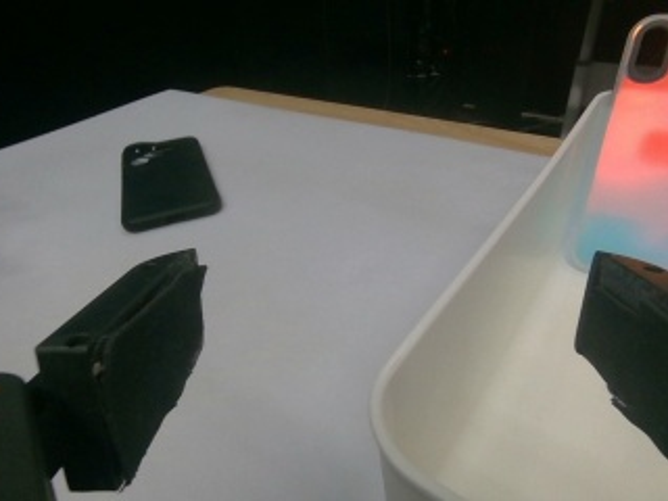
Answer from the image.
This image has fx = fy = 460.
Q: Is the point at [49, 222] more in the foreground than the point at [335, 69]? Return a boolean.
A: true
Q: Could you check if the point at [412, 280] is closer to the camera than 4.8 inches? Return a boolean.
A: false
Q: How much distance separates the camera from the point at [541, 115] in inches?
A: roughly 77.8 inches
